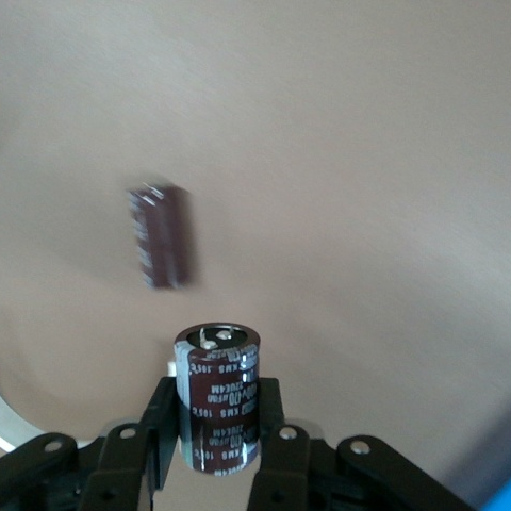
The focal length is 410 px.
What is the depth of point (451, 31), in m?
0.24
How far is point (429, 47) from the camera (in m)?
0.24
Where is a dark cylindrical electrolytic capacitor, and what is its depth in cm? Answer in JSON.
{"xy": [216, 400], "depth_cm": 13.9}
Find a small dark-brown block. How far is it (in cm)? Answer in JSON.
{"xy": [160, 234], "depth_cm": 24.8}
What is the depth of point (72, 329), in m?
0.29
